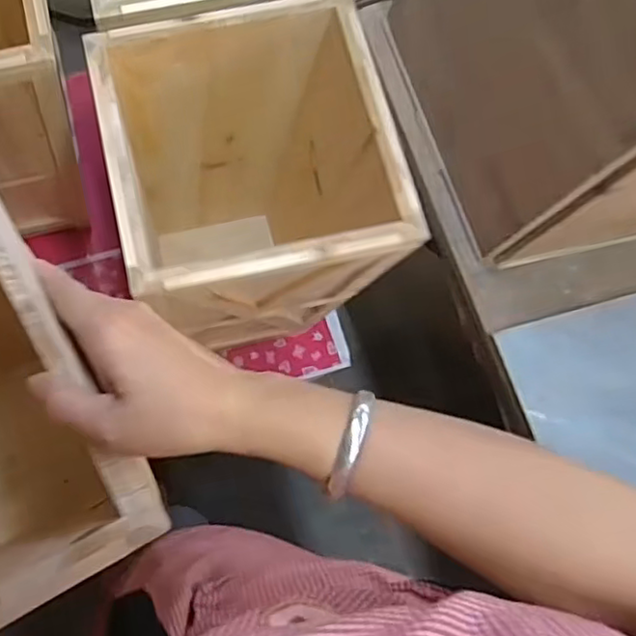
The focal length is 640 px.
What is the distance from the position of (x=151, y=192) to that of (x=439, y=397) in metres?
0.996

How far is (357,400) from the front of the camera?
0.345m

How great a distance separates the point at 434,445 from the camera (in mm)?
332

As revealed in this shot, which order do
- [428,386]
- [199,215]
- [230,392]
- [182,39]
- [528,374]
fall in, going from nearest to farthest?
1. [230,392]
2. [182,39]
3. [528,374]
4. [199,215]
5. [428,386]

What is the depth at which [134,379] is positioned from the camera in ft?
1.049

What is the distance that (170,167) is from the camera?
0.750 m

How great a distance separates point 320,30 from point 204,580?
1.742 ft

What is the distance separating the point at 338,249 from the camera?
0.552 meters

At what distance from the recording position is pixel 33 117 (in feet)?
2.103

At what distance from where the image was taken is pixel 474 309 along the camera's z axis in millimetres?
779

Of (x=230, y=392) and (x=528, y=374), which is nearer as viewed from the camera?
(x=230, y=392)

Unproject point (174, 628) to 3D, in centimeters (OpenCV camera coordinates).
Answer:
(-10.9, 23.3, 46.6)

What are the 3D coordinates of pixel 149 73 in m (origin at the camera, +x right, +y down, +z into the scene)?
(-0.168, -0.241, 0.604)

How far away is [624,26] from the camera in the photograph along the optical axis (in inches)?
21.02

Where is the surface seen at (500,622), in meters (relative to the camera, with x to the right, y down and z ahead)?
(0.068, 0.120, 0.272)

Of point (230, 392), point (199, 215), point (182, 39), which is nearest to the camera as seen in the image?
point (230, 392)

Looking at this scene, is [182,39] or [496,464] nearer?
[496,464]

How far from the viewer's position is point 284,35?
2.058ft

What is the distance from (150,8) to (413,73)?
1.118 ft

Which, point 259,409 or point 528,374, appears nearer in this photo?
point 259,409

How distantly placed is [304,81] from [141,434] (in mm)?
499

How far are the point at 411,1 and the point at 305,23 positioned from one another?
0.188 metres

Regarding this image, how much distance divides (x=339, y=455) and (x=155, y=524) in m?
0.109
